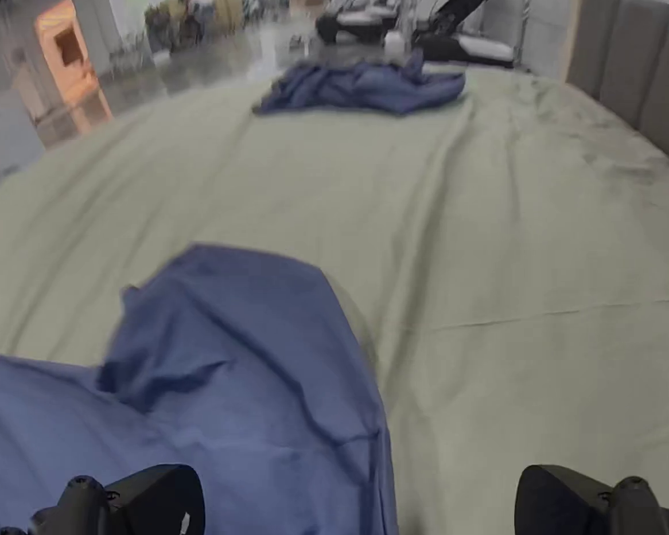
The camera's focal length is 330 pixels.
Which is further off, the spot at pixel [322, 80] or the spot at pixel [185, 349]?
the spot at pixel [322, 80]
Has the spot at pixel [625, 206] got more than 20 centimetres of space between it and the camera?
yes
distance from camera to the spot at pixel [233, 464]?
15.2 centimetres
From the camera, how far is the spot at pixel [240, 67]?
285.7 centimetres
